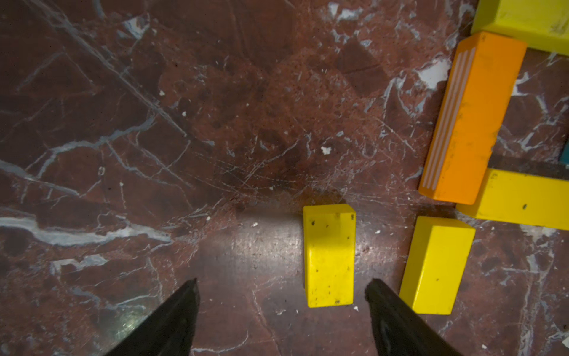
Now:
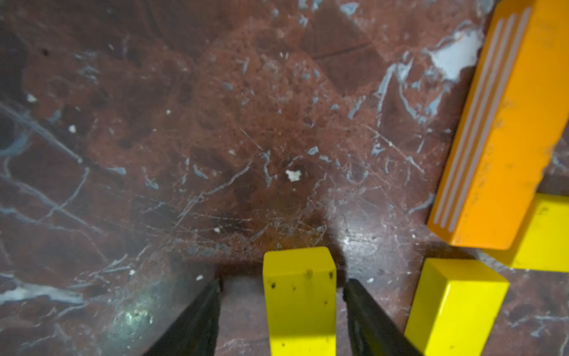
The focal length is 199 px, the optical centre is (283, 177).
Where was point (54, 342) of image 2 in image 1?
[144, 272]
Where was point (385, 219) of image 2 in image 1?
[388, 185]
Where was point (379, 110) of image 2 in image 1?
[384, 108]
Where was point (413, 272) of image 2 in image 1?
[409, 227]
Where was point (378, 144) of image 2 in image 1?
[383, 130]
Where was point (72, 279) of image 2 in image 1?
[165, 221]
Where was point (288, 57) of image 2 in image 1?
[327, 72]
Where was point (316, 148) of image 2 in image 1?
[342, 131]
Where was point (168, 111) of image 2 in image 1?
[247, 104]
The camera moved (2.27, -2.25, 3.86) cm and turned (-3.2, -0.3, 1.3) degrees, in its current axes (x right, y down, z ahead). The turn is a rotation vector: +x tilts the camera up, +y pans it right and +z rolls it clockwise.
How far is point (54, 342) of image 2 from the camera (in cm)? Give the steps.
Same point in image 1: (144, 272)
Lens distortion: small, but non-square pixels can throw off triangulation
Depth by eye ~ 10.0 cm
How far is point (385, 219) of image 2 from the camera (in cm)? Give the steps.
Same point in image 1: (388, 185)
Lens distortion: small
Corrected for the turn = (388, 185) rotated by (3.2, 0.3, -1.3) degrees = (389, 171)
Shift in y = 171 - 219 = -48 px
Pixels from centre = 171 - 177 = -6 px
Depth = (focal length * move down - pixels from centre * move ahead) / shift = (199 * (-2.25) - (-6) * 3.86) / (-48) = (-447.75 - (-23.16)) / (-48) = -424.59 / (-48) = 8.8 cm
